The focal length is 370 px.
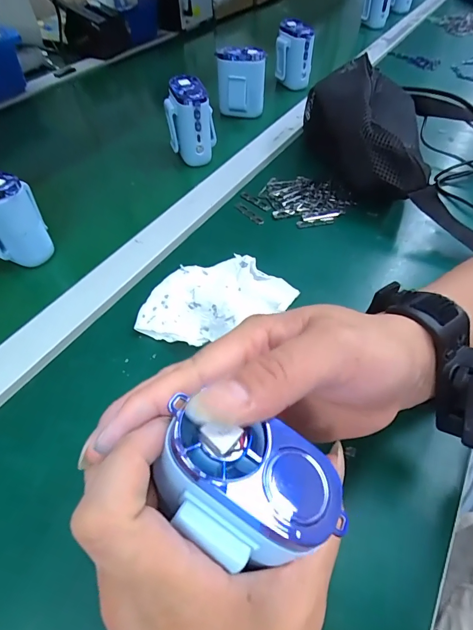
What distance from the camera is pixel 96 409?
0.27 metres

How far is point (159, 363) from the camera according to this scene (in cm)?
29.0

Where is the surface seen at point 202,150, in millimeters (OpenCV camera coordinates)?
(-42, -207, 462)

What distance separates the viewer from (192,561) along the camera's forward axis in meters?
0.12

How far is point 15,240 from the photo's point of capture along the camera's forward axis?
340mm

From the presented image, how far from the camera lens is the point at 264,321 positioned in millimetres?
168

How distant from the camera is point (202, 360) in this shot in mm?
155

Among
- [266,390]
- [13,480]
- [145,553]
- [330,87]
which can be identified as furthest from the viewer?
[330,87]

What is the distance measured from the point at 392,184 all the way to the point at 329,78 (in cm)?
18.0

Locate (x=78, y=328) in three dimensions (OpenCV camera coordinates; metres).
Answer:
(-0.132, 0.011, 0.307)

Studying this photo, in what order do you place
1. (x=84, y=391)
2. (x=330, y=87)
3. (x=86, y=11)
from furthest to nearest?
(x=86, y=11), (x=330, y=87), (x=84, y=391)

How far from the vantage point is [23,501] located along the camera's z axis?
22.9 cm

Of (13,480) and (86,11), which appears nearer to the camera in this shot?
(13,480)

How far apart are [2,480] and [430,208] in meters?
0.42

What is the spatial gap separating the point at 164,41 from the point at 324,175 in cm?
58.3

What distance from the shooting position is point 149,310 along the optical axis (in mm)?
305

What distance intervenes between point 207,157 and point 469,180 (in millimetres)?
323

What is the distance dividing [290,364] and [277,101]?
24.20 inches

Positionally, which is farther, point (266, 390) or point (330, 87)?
point (330, 87)

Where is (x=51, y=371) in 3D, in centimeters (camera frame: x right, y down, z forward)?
(-14.1, 4.3, 28.0)

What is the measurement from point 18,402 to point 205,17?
0.96 m

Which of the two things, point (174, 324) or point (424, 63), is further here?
point (424, 63)

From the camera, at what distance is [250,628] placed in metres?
0.12
